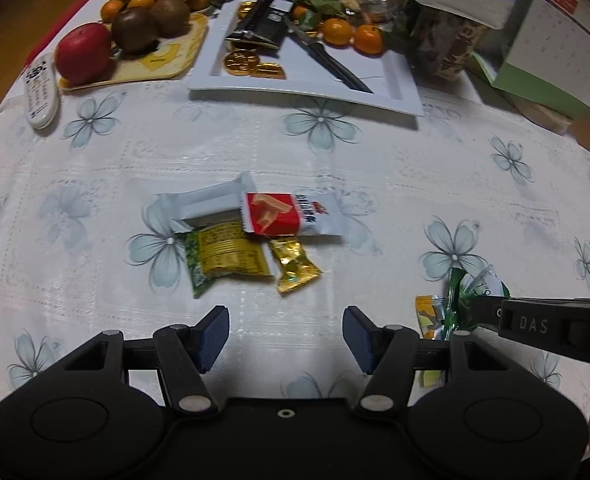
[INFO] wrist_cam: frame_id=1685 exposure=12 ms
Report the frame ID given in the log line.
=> Frame ID 1685
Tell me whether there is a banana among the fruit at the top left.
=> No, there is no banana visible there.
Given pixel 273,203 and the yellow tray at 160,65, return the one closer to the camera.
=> pixel 273,203
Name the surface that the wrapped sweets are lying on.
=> They are on a table covered with a white cloth with a blue-grey flower pattern.
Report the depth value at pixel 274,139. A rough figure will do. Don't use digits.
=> two hundred seventy-five millimetres
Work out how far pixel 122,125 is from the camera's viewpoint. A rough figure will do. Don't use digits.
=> two hundred sixty-five millimetres
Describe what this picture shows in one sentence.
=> A black gripper reaches over a table with a flowered cloth, where several wrapped sweets lie in the middle, another green wrapper is at the right, and fruit and a white tray are at the top.
